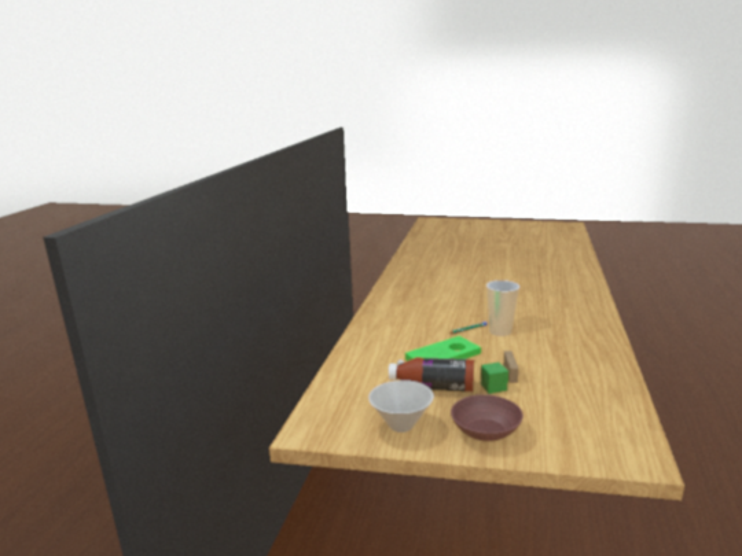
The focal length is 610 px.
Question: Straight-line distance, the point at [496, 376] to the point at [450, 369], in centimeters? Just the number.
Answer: 8.7

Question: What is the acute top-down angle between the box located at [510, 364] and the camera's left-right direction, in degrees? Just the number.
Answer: 88

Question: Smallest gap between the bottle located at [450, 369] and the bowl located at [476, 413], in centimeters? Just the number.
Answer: 4.9

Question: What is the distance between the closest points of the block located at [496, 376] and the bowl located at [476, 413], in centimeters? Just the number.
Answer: 6.2

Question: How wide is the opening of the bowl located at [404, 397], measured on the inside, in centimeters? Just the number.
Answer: 10.0

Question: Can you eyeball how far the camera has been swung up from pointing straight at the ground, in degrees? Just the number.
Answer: 71

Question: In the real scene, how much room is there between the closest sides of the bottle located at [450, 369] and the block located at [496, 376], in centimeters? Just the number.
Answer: 1.2

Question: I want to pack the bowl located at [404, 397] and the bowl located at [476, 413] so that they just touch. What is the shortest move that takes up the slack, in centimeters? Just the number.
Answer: 3.6

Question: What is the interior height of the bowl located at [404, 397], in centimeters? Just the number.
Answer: 5.4

